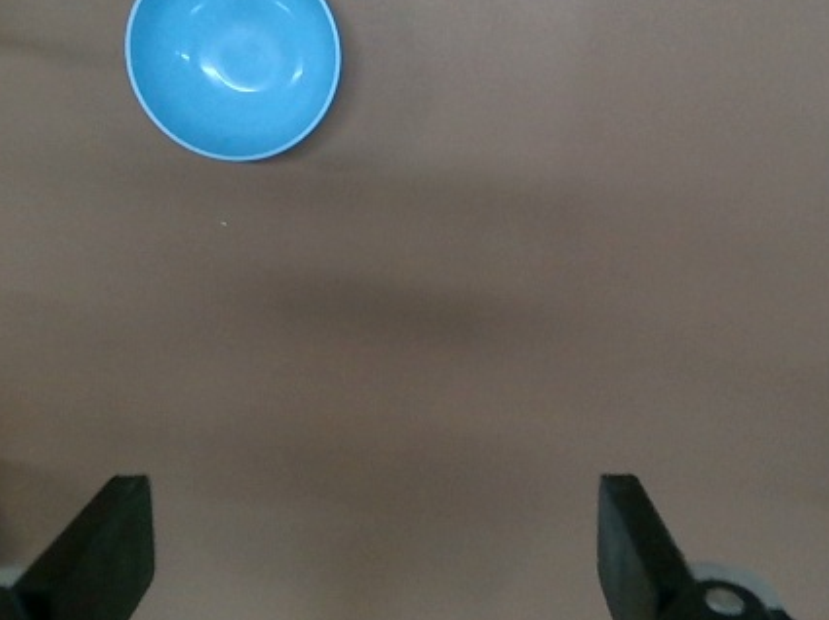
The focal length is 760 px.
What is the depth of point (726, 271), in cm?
57.0
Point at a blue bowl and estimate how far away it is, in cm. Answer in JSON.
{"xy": [231, 36], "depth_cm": 50.7}
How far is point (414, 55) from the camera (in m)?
0.528
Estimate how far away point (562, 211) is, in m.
0.556
